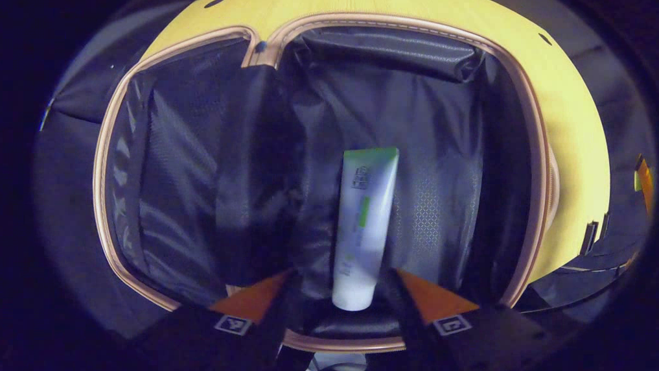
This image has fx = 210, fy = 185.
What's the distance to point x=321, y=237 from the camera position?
It's roughly 169mm from the lens.
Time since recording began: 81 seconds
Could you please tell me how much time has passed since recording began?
81 seconds have passed since recording began.
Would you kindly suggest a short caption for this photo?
Gripper reaching into an open case
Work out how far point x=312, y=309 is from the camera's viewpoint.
Point x=312, y=309 sits about 163mm away.
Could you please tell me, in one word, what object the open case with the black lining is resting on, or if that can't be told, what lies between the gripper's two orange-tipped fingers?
Tube
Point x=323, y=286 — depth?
It's about 170mm away.
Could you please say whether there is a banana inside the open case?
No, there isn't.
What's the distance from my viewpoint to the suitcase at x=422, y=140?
The camera is 162mm from the suitcase at x=422, y=140.
